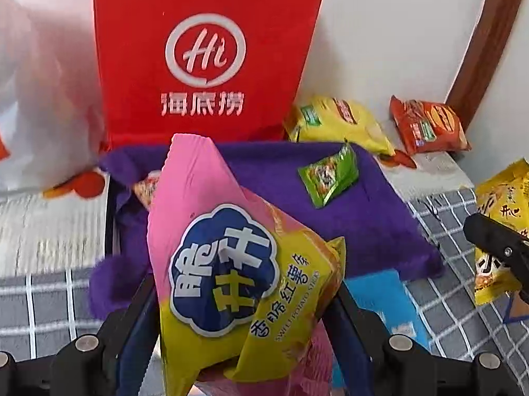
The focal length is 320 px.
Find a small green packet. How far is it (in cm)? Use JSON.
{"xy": [325, 178], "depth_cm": 38.7}
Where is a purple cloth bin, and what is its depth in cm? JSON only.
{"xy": [383, 237], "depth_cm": 35.4}
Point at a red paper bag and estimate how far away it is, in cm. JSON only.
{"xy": [203, 27], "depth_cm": 28.6}
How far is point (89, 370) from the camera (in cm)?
6.4
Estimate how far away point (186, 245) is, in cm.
8.9
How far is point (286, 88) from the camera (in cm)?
35.9
